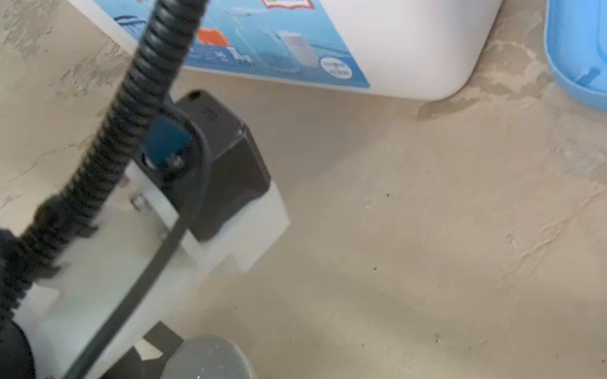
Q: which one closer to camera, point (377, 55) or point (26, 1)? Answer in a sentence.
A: Point (377, 55) is closest.
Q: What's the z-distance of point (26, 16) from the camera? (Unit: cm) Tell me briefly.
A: Roughly 57.6 centimeters from the viewpoint.
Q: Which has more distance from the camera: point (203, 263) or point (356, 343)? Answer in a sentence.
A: Point (356, 343) is further.
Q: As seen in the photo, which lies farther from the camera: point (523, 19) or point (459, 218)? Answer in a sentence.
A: Point (523, 19) is further away.
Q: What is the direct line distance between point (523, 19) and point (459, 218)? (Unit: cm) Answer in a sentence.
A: My estimate is 11.5 centimeters.
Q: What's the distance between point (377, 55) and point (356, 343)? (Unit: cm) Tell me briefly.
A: Somewhere around 13.1 centimeters.
